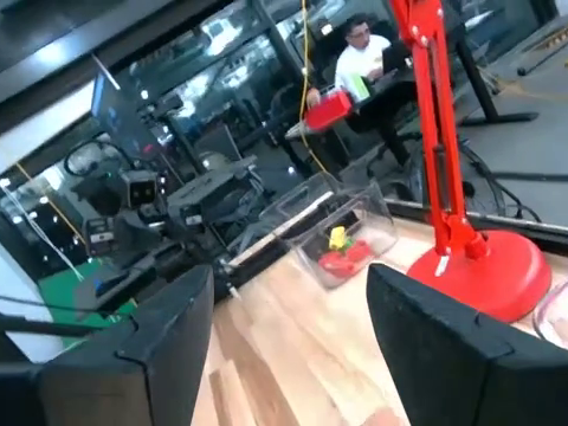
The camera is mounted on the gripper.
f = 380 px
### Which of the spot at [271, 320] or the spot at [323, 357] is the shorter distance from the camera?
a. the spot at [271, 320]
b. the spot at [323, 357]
b. the spot at [323, 357]

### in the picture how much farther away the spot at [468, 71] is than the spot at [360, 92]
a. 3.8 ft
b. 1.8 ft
b. 1.8 ft

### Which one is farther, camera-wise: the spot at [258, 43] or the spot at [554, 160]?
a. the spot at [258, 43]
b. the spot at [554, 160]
a. the spot at [258, 43]

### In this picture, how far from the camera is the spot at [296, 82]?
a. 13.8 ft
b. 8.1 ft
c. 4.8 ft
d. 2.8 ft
a. 13.8 ft

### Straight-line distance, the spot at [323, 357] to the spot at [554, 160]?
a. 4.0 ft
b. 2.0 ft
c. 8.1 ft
c. 8.1 ft

